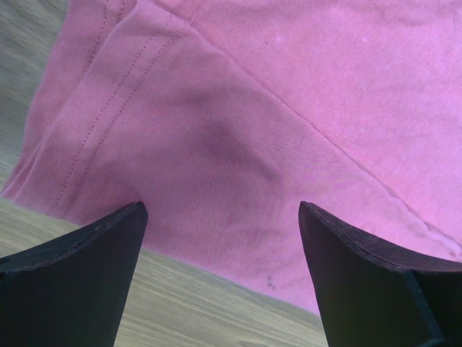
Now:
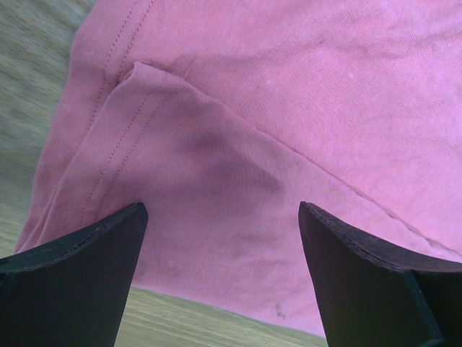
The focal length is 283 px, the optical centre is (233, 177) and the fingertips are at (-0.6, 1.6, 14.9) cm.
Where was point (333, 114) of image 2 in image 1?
[342, 80]
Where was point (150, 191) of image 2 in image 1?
[147, 144]
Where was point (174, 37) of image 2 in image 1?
out of view
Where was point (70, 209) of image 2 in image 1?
[60, 154]
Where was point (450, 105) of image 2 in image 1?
out of view
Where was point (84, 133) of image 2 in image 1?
[80, 75]
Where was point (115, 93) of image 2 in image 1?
[116, 31]
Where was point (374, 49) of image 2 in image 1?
[392, 12]
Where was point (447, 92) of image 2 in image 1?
out of view
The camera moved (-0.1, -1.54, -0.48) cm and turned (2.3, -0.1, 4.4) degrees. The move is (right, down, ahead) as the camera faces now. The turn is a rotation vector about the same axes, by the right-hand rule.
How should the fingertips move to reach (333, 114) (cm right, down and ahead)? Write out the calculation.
Same point in image 1: (342, 80)
Lens distortion: small
Corrected for the turn = (342, 80) rotated by (-2.3, 0.1, -4.4) degrees = (334, 85)
Parallax in y = 85 - 114 = -29 px
Pixels from centre = 85 - 177 = -92 px
Depth = (focal length * move down - pixels from centre * move ahead) / parallax = (283 * (-1.54) - (-92) * (-0.48)) / (-29) = (-435.82 - 44.16) / (-29) = -479.98 / (-29) = 16.6 cm
Right of the camera = (x - centre x) * depth / focal length = (333 - 233) * 16.6 / 283 = 5.9 cm
Down from the camera = (y - centre y) * depth / focal length = (114 - 177) * 16.6 / 283 = -3.7 cm
Offset = (right, down, depth) - fingertips = (5.9, -3.7, 16.6) - (-0.6, 1.6, 14.9) = (6.5, -5.3, 1.7) cm
Is that point where the fingertips would close? no
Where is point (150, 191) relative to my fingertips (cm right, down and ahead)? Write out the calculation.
Same point in image 1: (147, 144)
Lens distortion: small
Corrected for the turn = (147, 144) rotated by (-2.3, 0.1, -4.4) degrees = (146, 162)
Parallax in y = 162 - 191 = -29 px
Pixels from centre = 162 - 177 = -15 px
Depth = (focal length * move down - pixels from centre * move ahead) / parallax = (283 * (-1.54) - (-15) * (-0.48)) / (-29) = (-435.82 - 7.2) / (-29) = -443.02 / (-29) = 15.3 cm
Right of the camera = (x - centre x) * depth / focal length = (150 - 233) * 15.3 / 283 = -4.5 cm
Down from the camera = (y - centre y) * depth / focal length = (191 - 177) * 15.3 / 283 = 0.8 cm
Offset = (right, down, depth) - fingertips = (-4.5, 0.8, 15.3) - (-0.6, 1.6, 14.9) = (-3.9, -0.8, 0.4) cm
Is that point where the fingertips would close? maybe
